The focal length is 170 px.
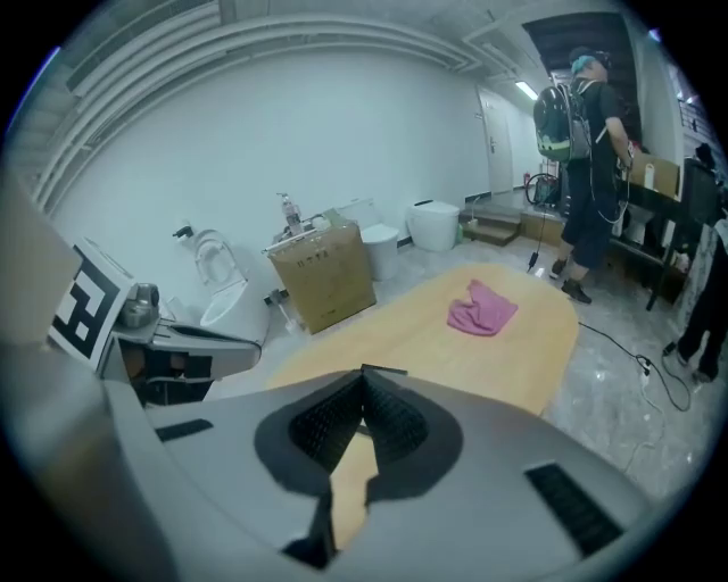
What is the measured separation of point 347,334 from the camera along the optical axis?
1.615 ft

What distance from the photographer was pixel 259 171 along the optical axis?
1.163m

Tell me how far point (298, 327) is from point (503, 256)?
1.937 meters

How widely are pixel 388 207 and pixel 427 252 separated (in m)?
0.652

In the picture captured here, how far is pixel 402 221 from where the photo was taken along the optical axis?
190.7 cm

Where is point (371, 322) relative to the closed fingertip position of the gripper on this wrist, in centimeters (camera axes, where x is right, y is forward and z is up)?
(3.0, 40.5, -4.9)

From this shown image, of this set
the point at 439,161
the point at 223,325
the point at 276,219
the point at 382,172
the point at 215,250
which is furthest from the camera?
the point at 439,161

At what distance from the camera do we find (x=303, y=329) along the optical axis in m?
1.254

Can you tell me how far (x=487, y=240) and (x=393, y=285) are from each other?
1.244 m

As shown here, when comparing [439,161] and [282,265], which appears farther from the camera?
[439,161]

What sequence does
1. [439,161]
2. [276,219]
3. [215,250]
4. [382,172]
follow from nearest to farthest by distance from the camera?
[215,250] < [276,219] < [382,172] < [439,161]

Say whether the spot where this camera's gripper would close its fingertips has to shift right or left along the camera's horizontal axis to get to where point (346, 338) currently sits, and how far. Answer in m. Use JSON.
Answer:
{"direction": "left", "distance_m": 0.043}

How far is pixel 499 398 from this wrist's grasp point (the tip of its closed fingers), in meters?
0.340

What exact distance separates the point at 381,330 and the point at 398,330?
4.8 centimetres

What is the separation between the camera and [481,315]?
39.5 centimetres

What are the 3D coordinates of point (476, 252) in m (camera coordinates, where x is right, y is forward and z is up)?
(1.127, 1.532, 0.359)

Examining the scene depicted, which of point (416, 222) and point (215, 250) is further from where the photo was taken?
point (416, 222)

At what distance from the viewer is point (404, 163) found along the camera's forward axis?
161.8 centimetres

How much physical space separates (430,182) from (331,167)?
1.225m

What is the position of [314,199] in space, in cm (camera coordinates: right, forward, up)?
(-45.4, 144.9, 82.2)

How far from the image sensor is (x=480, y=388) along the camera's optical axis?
0.275 m

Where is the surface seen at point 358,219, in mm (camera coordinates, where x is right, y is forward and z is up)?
(-46, 1541, 642)

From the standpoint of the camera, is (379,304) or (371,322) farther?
(379,304)

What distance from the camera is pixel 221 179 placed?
1050 mm

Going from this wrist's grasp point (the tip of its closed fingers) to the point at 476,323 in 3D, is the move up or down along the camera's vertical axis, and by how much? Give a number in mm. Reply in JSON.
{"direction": "down", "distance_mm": 37}

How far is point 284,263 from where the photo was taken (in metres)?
0.897

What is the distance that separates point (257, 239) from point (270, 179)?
0.548 metres
